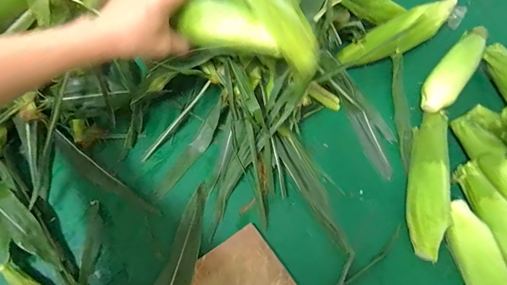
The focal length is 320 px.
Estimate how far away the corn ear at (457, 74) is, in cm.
59.1
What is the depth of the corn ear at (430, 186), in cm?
51.0
